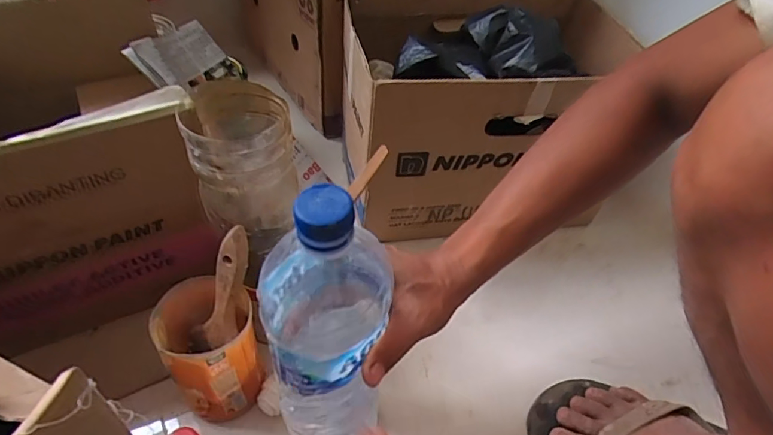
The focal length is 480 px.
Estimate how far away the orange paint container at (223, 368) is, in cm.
45.0
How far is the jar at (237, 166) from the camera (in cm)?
41.4
